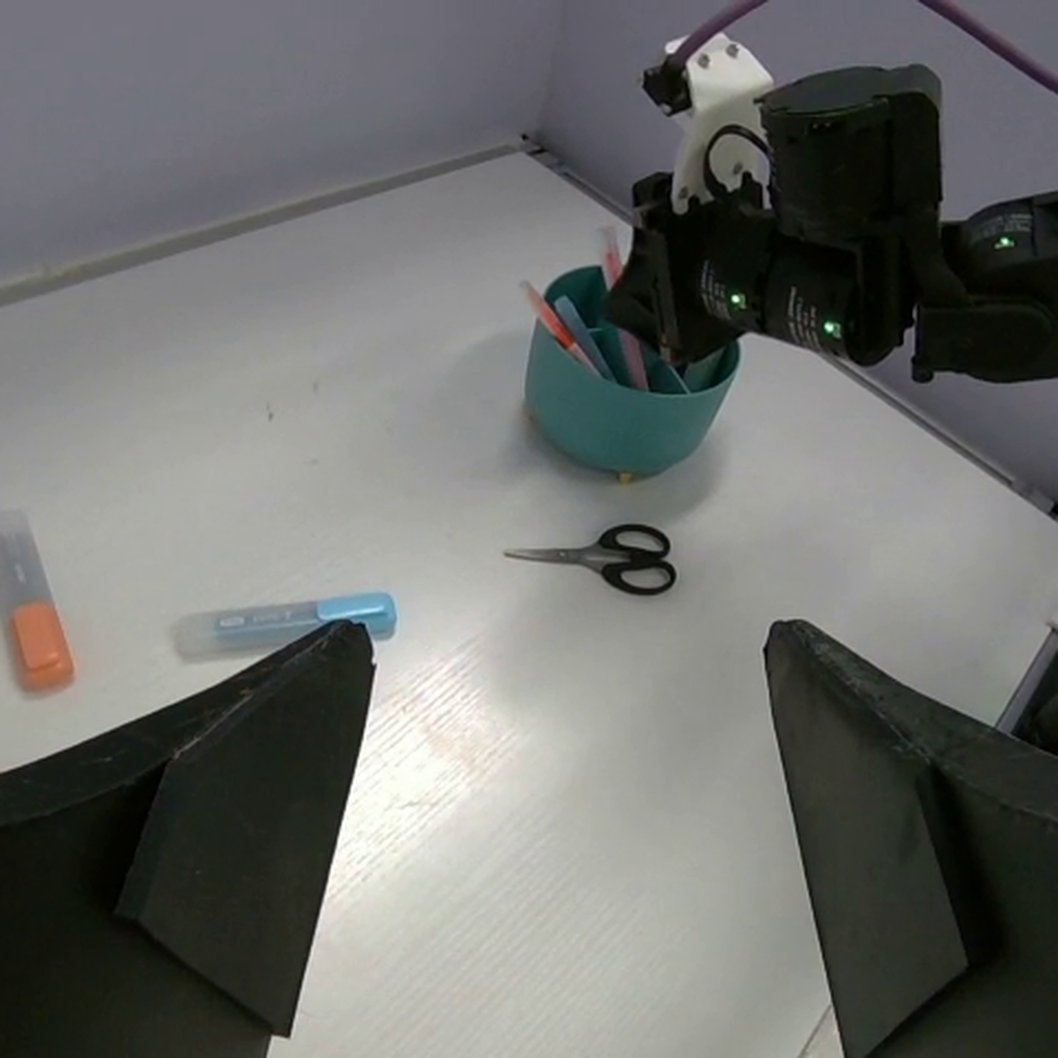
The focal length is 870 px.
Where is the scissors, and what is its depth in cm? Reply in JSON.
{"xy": [609, 556], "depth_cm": 59.0}
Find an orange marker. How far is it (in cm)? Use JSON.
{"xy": [7, 541], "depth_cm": 48.4}
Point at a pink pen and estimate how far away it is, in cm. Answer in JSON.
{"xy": [633, 364], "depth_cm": 59.8}
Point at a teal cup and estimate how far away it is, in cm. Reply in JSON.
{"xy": [605, 424], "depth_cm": 59.1}
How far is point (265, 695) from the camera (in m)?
0.106
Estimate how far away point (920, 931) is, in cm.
8.3
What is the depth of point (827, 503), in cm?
68.6
